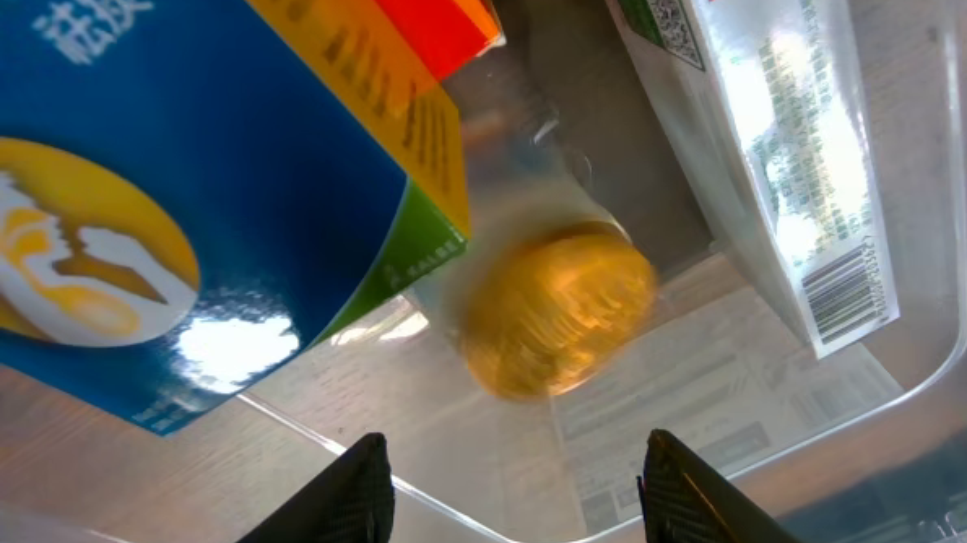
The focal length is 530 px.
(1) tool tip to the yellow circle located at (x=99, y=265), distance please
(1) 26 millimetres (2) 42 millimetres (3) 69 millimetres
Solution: 3
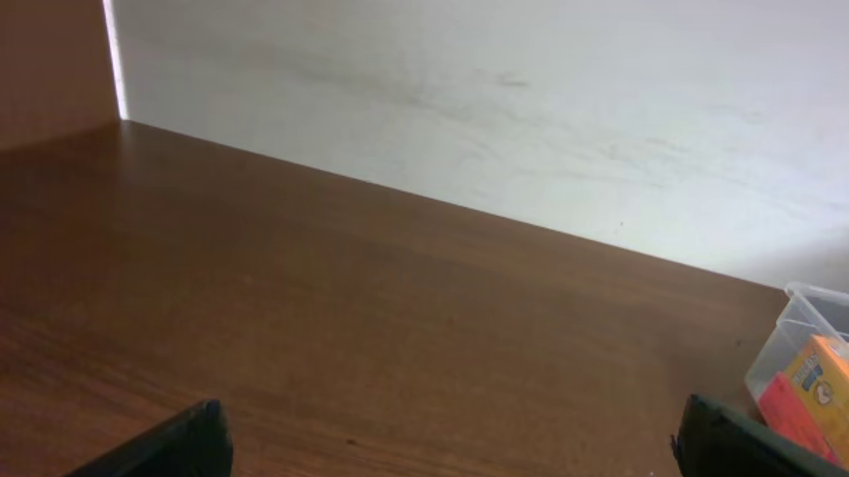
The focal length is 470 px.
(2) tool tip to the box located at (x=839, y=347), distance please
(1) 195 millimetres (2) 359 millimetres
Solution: 2
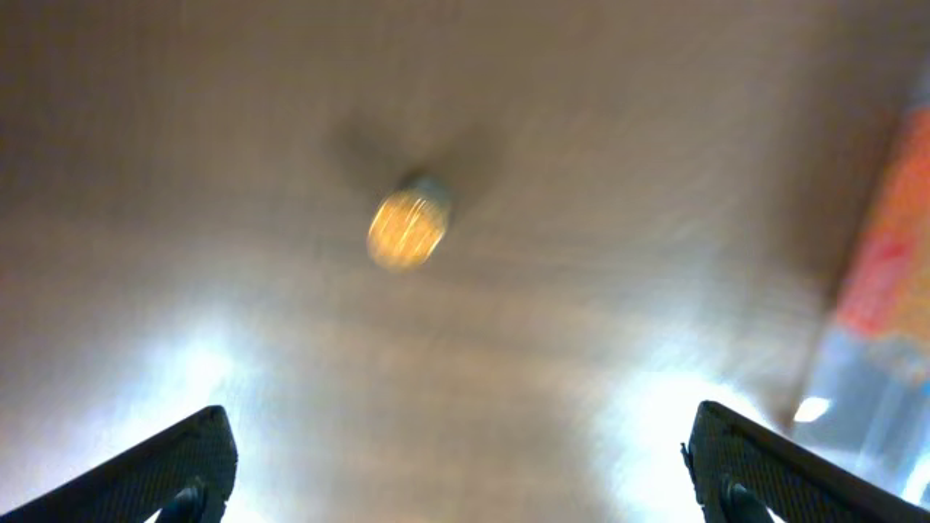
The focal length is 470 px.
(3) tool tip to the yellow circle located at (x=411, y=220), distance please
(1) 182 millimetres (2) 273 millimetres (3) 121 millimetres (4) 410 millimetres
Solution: 1
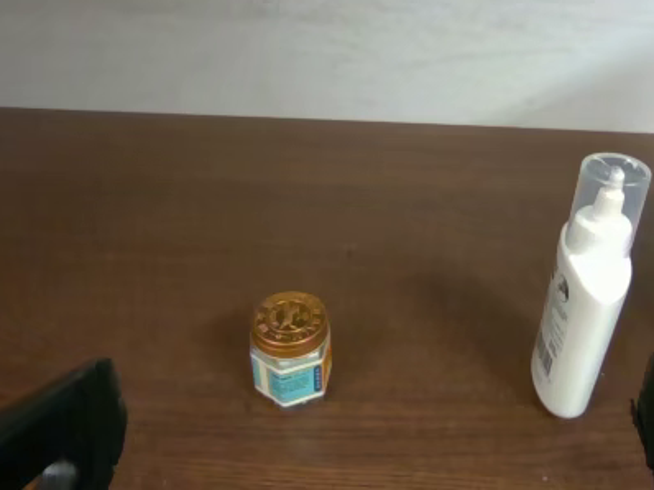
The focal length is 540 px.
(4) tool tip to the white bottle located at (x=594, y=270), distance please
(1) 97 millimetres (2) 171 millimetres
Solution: 2
